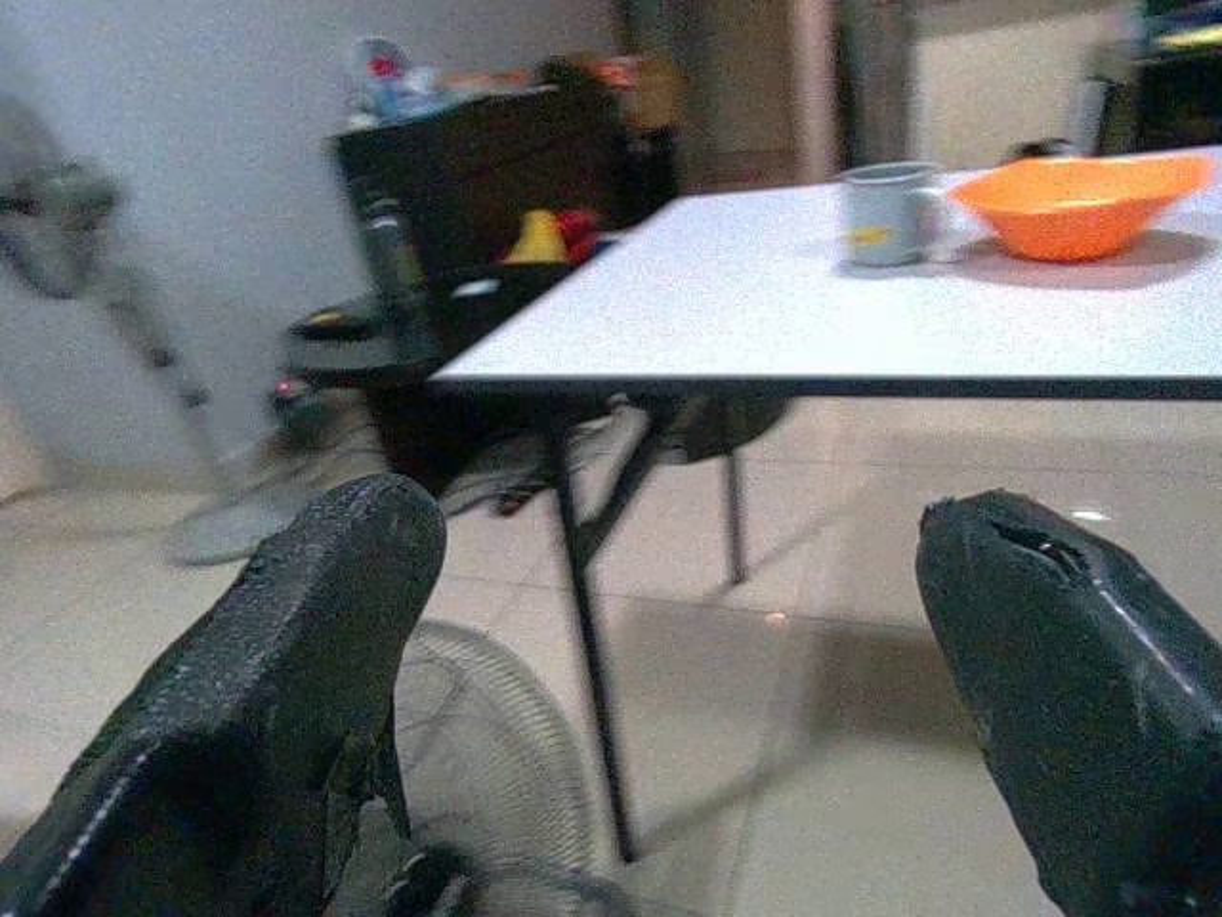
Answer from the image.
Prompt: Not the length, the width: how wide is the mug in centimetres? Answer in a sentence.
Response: To fit around the mug, the fingers should spread 7.7 centimeters.

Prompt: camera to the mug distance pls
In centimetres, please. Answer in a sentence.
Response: The camera's distance to the mug comes out to 64.5 centimeters.

